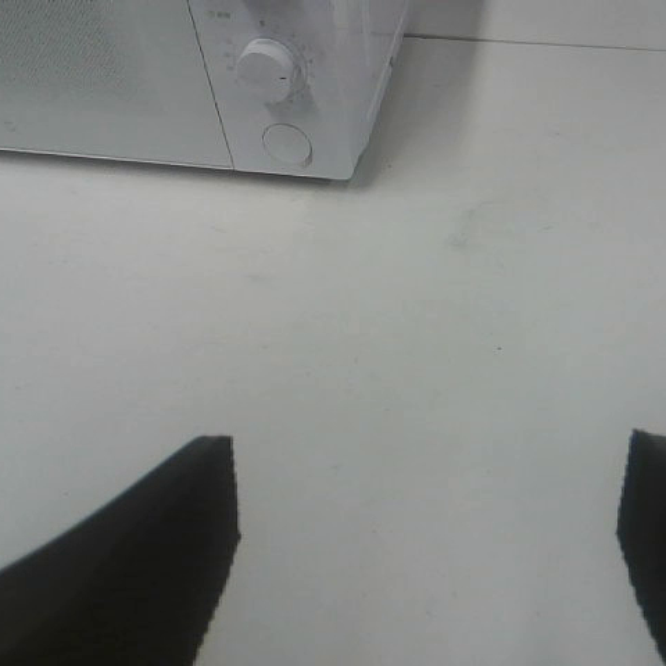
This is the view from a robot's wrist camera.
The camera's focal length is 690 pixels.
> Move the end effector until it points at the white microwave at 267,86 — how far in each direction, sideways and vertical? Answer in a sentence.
To face the white microwave head-on, the hand should translate 9.6 cm left and 4.4 cm up.
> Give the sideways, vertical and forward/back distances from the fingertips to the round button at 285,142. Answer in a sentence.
The move that takes the tool tip to the round button at 285,142, in its own frame, is 9.4 cm left, 0.3 cm up and 41.5 cm forward.
